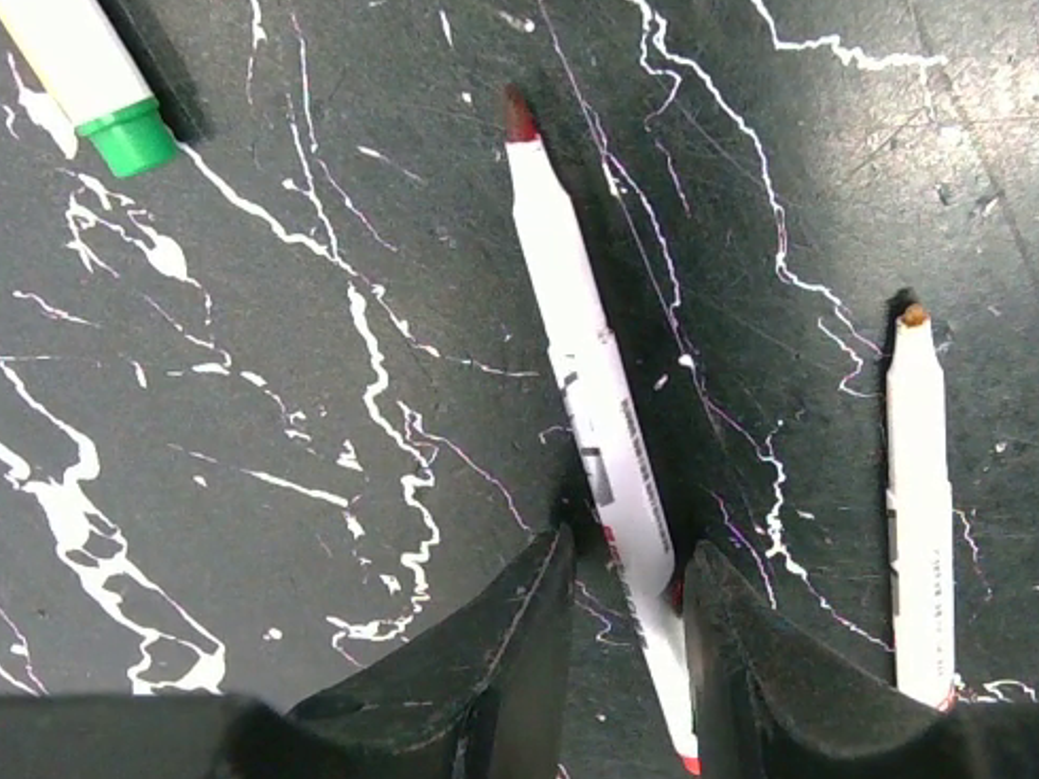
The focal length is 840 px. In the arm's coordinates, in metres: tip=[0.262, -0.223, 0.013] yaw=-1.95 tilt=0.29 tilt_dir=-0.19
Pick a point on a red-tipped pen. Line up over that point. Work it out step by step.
Red-tipped pen: at (520, 130)
Spot straight below the gripper: (626, 550)
Offset right in the picture ≈ -0.013 m
Offset up in the picture ≈ 0.072 m
Picture right, in the arm's axes = (cos(yaw), sin(yaw)) = (cos(-1.95), sin(-1.95)) = (-0.370, -0.929)
Picture up, in the arm's axes = (-sin(yaw), cos(yaw)) = (0.929, -0.370)
Move = offset right * picture right + offset up * picture up = -0.013 * (-0.370, -0.929) + 0.072 * (0.929, -0.370) = (0.072, -0.015) m
Target = tip + move = (0.262, -0.223) + (0.072, -0.015) = (0.334, -0.238) m
Length of the move = sqrt(0.072^2 + (-0.015)^2) = 0.074 m
Lined up before the move (within 0.02 m)? 0.074 >= 0.02, so no
